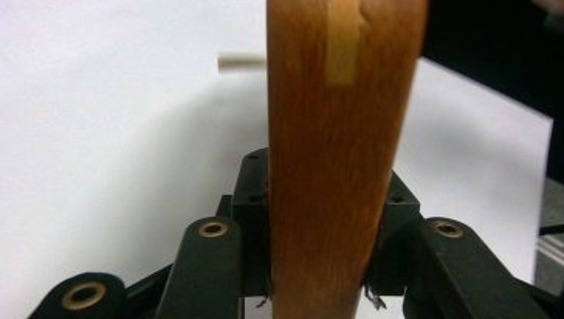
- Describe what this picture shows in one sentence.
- A black gripper with brass-coloured rings at its joints holds a brown wooden piece with a lighter inlay above a white surface, with a small pale stick partly visible behind it.
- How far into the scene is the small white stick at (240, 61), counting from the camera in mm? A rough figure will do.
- Along the camera's viewing axis, the small white stick at (240, 61) is 283 millimeters out.
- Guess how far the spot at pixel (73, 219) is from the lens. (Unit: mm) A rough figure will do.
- In this image, the depth of the spot at pixel (73, 219) is roughly 169 millimeters.
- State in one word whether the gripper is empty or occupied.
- Occupied
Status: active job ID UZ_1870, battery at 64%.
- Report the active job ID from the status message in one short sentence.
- The active job ID is UZ_1870.
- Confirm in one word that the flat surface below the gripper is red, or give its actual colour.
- White
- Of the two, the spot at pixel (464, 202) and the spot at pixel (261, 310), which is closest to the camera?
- From the camera's viewpoint, the closer of the spot at pixel (464, 202) and the spot at pixel (261, 310) is the spot at pixel (261, 310).
